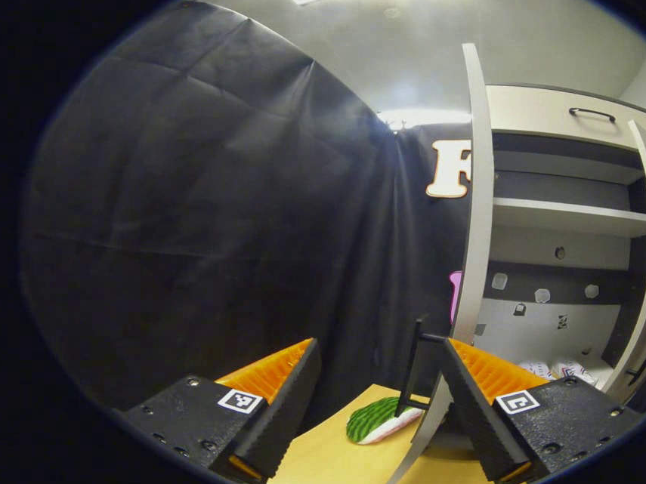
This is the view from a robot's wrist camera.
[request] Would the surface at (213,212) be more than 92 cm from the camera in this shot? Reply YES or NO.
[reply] NO
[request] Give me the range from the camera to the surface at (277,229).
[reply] about 58.3 cm
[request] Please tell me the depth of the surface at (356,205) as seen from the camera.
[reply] about 83.7 cm
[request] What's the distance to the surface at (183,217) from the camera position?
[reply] about 39.9 cm
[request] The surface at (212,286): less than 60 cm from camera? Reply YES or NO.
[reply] YES
